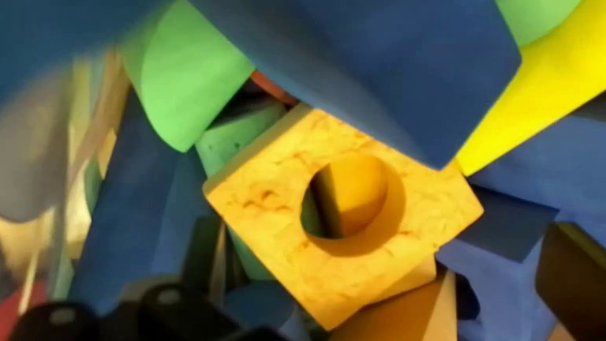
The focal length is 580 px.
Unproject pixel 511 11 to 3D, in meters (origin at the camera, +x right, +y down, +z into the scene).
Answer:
(0.056, -0.043, 0.160)

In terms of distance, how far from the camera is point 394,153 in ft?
0.66

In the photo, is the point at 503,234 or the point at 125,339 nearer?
the point at 125,339

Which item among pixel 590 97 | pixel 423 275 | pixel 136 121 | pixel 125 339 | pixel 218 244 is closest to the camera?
pixel 125 339

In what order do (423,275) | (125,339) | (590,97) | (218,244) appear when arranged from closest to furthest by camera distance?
(125,339) < (218,244) < (590,97) < (423,275)

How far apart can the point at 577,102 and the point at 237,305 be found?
13.5cm

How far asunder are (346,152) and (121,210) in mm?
83

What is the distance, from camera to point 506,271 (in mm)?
213

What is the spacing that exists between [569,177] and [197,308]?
0.496 feet

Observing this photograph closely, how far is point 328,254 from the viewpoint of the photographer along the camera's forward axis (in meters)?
0.20

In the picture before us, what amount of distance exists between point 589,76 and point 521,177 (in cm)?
4.5

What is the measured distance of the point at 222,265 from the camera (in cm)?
14.2

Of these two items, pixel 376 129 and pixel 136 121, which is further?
pixel 136 121

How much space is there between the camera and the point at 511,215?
21.7cm

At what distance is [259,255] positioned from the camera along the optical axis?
0.20 meters

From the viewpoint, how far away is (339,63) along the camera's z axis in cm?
13.6

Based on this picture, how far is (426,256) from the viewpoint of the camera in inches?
8.96

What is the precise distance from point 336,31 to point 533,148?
10.6cm

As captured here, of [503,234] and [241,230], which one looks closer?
[241,230]

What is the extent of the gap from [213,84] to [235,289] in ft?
0.27

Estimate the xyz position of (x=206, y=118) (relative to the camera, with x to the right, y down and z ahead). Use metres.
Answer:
(-0.035, -0.018, 0.206)

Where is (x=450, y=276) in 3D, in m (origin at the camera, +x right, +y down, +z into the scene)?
(0.061, 0.045, 0.245)

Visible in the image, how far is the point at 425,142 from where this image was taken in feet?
0.49
